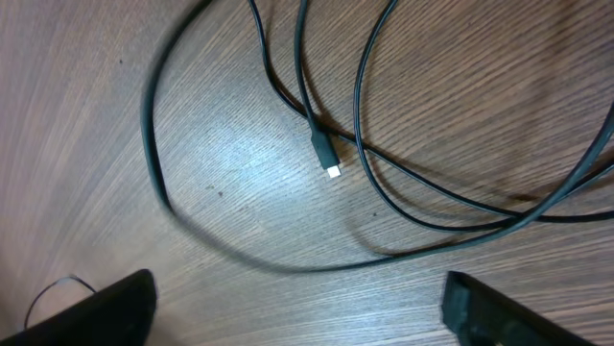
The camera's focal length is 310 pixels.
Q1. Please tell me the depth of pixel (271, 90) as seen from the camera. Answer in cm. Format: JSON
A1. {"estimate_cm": 21.8}

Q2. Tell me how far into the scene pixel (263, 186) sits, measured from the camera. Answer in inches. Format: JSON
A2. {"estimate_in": 9.8}

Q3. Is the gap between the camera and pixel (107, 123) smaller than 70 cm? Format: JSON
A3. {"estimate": true}

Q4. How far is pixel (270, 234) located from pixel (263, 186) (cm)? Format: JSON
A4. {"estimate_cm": 4.4}

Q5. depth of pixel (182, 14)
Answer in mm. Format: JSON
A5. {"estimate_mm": 232}

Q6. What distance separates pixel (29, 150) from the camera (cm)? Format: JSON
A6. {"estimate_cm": 42.1}

